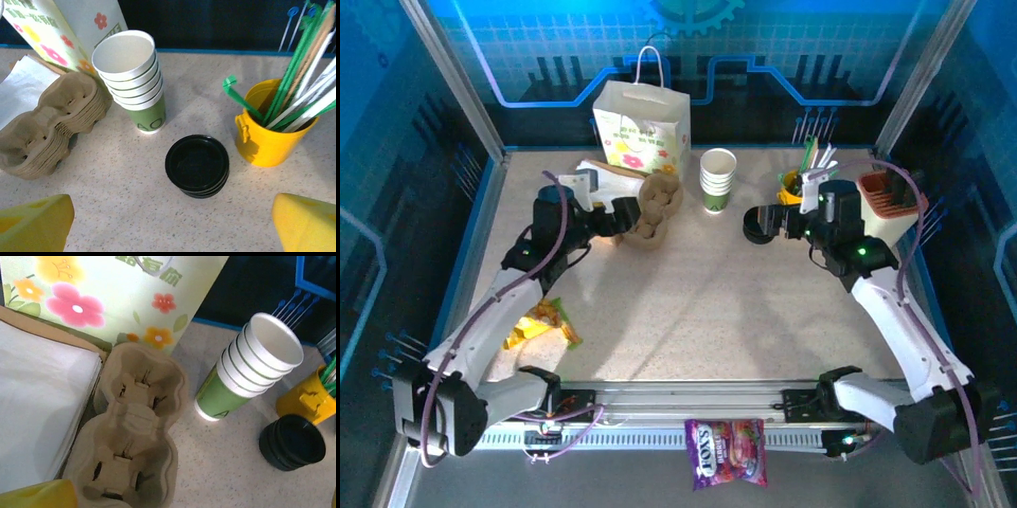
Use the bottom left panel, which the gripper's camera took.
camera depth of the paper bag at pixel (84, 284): 290 millimeters
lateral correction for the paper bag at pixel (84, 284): 133 millimeters left
